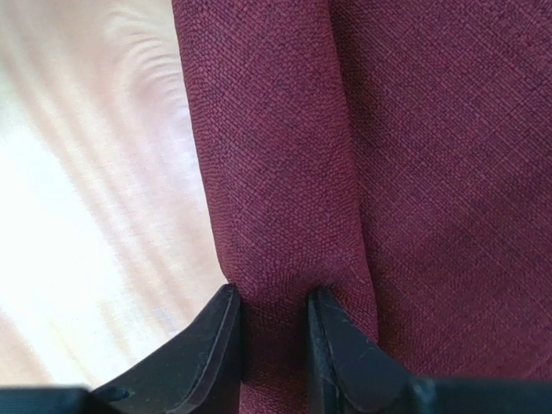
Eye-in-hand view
Lining my fingers up with the dark red napkin at pixel (x=468, y=168) takes a sideways move of five centimetres to the right.
Along the gripper's pointing direction, the dark red napkin at pixel (x=468, y=168) lies ahead of the fingertips by two centimetres.
